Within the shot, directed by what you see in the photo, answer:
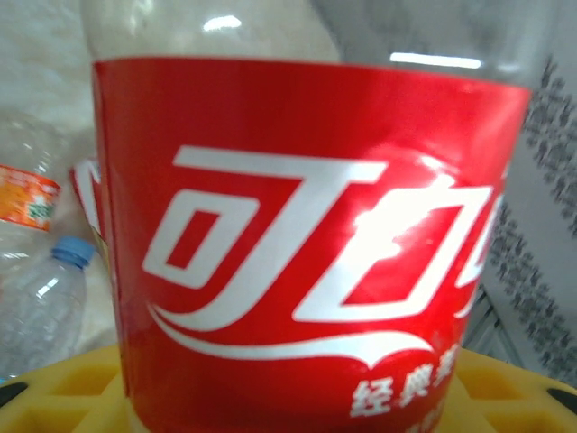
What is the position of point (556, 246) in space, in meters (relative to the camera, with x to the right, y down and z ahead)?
(0.430, 0.043, 0.550)

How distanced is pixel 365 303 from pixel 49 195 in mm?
315

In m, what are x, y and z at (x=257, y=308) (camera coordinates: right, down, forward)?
(-0.004, 0.013, 0.050)

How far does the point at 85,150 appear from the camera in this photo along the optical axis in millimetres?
357

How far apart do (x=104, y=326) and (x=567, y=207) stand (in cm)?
63.1

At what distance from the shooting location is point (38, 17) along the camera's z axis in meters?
0.364

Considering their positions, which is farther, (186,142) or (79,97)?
(79,97)

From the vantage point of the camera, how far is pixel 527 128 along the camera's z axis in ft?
1.701

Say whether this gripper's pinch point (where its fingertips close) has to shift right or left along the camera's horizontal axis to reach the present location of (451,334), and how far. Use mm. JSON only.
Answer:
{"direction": "right", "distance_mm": 28}

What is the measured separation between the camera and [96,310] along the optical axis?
0.328 m

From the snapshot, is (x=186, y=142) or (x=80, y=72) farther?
(x=80, y=72)

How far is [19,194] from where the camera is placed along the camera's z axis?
0.271 metres

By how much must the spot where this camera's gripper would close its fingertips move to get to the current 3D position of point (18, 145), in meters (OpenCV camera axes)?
(-0.216, -0.094, 0.192)

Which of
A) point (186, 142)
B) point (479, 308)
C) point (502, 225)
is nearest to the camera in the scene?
point (186, 142)

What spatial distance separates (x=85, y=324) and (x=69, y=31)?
0.308m

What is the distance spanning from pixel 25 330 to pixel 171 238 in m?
0.330

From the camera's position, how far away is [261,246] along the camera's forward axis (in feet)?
0.158

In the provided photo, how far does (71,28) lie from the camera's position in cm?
38.0

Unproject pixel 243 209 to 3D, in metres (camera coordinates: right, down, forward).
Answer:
(-0.005, -0.001, 0.048)

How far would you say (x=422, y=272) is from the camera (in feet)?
0.172

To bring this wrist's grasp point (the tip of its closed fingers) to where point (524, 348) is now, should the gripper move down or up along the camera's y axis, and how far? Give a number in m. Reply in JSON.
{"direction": "down", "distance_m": 0.207}

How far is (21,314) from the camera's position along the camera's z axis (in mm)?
298

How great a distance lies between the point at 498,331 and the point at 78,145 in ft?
2.428

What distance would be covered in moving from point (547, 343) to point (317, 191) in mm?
771

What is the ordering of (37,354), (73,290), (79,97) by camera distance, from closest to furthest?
1. (37,354)
2. (73,290)
3. (79,97)

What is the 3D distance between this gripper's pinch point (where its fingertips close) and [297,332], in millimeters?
47

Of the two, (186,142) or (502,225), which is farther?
(502,225)
